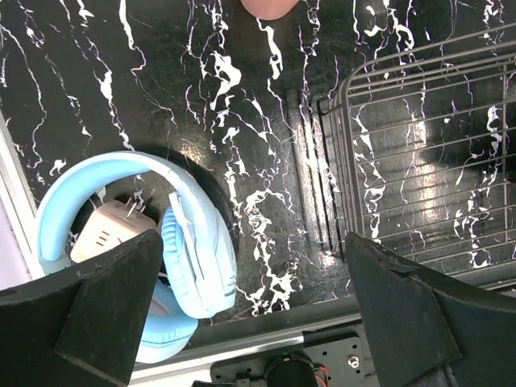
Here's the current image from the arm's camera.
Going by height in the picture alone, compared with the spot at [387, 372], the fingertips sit higher.
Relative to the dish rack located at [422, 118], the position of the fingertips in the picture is lower.
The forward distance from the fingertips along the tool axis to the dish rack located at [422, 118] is 217 mm.
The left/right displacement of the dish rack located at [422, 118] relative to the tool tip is 186 mm to the right.
